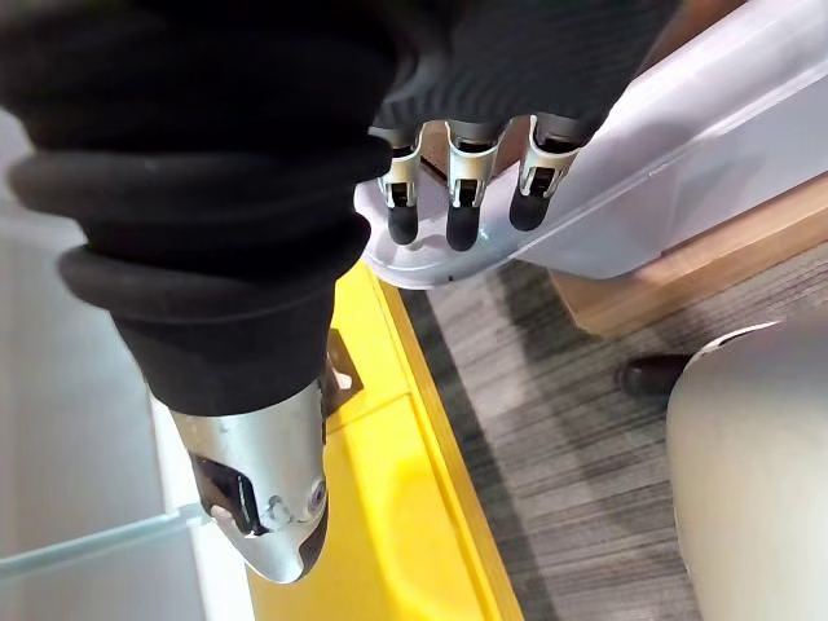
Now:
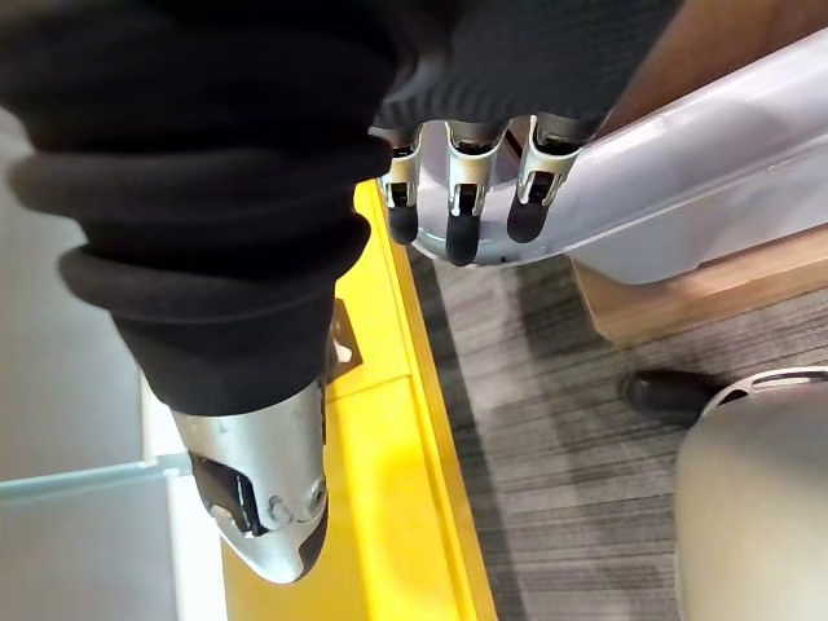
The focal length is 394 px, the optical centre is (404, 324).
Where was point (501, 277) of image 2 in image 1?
[488, 287]
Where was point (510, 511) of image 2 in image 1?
[528, 516]
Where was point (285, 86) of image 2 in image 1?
on the gripper
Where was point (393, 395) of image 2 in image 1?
[396, 413]
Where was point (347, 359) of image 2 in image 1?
[348, 385]
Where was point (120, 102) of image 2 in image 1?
on the gripper
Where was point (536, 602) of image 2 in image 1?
[567, 605]
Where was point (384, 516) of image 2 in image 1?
[402, 535]
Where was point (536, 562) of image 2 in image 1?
[560, 564]
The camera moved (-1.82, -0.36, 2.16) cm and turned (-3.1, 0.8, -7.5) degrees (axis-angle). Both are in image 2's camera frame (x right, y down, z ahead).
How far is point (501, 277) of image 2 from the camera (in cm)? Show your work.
Same point in image 1: (488, 287)
Lens distortion: small
Corrected for the turn = (488, 287) rotated by (3.1, -0.8, 7.5) degrees = (488, 277)
Shift in x = 488 - 501 = -13 px
Pixels from centre = 488 - 404 = 84 px
Depth = (focal length * move right - pixels from centre * move ahead) / shift = (394 * (-1.82) - 84 * 2.16) / (-13) = (-717.08 - 181.44) / (-13) = -898.52 / (-13) = 69.1 cm
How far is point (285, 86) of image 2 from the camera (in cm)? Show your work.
Same point in image 1: it moves with the camera, so can't triangulate
Depth ≈ 4.0 cm
